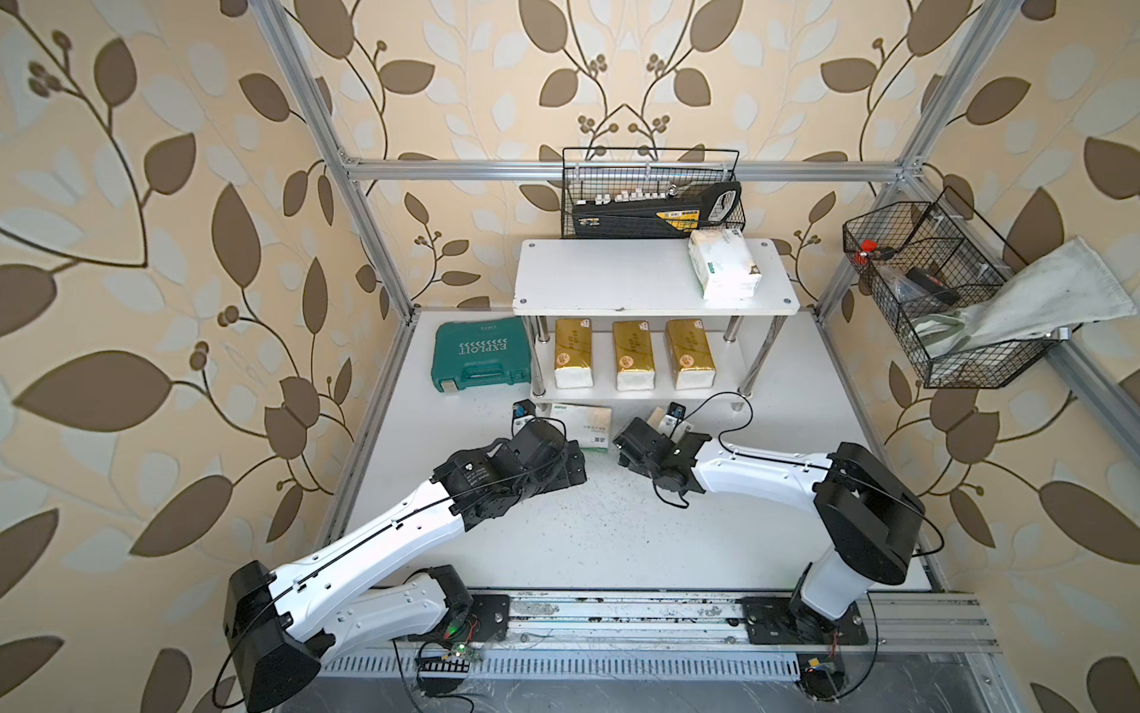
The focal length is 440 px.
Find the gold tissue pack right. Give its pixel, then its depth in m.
(693, 364), 0.935 m
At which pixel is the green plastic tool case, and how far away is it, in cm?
(484, 352), 107.0 cm
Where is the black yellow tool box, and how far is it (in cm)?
(669, 211), 81.9 cm
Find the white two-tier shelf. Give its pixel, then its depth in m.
(607, 282), 0.796 m
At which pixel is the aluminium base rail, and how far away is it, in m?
(549, 636), 0.740 m
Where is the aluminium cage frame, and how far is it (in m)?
(363, 178), 0.966 m
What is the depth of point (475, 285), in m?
1.197
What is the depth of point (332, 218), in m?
0.938
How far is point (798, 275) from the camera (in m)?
1.175
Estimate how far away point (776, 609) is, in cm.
75.8
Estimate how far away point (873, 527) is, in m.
0.457
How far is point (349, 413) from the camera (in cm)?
98.7
